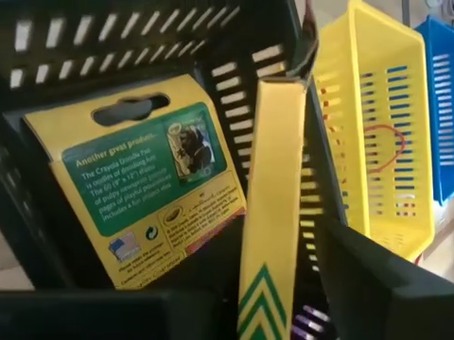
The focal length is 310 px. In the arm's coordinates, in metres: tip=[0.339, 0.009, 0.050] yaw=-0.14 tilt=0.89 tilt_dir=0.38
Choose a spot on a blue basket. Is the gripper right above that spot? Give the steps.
Blue basket: pixel (441, 37)
Where the gripper would land: (221, 219)
Offset right in the image ≈ 0.245 m
Offset up in the image ≈ 0.160 m
Image right, in the arm's axes = (cos(yaw), sin(yaw)) = (cos(-0.14), sin(-0.14)) = (0.990, -0.140)
Image up, in the arm's axes = (-sin(yaw), cos(yaw)) = (0.140, 0.990)
Move = offset right · image right + offset up · image up = 0.245 · (0.990, -0.140) + 0.160 · (0.140, 0.990) = (0.265, 0.124) m
New position = tip + move = (0.339, 0.009) + (0.265, 0.124) = (0.604, 0.133) m
Distance to move = √(0.265² + 0.124²) = 0.293 m
Lined up (within 0.02 m)? 0.293 ≥ 0.02, so no
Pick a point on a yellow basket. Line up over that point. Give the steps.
Yellow basket: pixel (370, 67)
Where the gripper would land: (221, 219)
Offset right in the image ≈ 0.143 m
Offset up in the image ≈ 0.107 m
Image right, in the arm's axes = (cos(yaw), sin(yaw)) = (cos(-0.14), sin(-0.14)) = (0.990, -0.140)
Image up, in the arm's axes = (-sin(yaw), cos(yaw)) = (0.140, 0.990)
Move = offset right · image right + offset up · image up = 0.143 · (0.990, -0.140) + 0.107 · (0.140, 0.990) = (0.157, 0.086) m
New position = tip + move = (0.339, 0.009) + (0.157, 0.086) = (0.496, 0.095) m
Distance to move = √(0.157² + 0.086²) = 0.179 m
Lined up already (within 0.02 m)? 0.179 ≥ 0.02, so no
